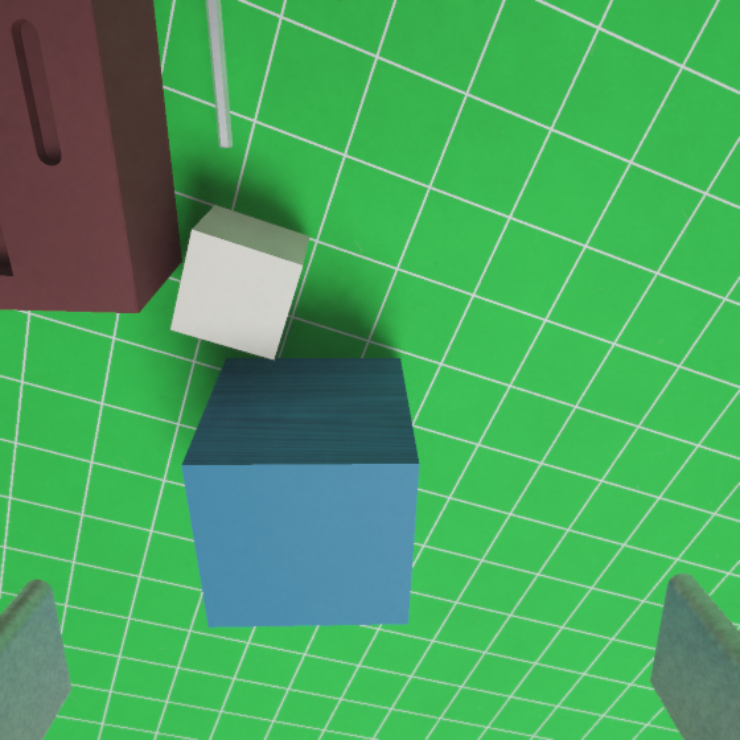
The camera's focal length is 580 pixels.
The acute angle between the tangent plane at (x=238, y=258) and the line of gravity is 90°.
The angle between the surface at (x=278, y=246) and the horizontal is 90°.
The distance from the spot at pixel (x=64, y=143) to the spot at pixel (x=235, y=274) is 5.0 cm.
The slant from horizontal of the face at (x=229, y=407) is 90°.
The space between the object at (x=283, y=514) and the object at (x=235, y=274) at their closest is 1.5 cm.
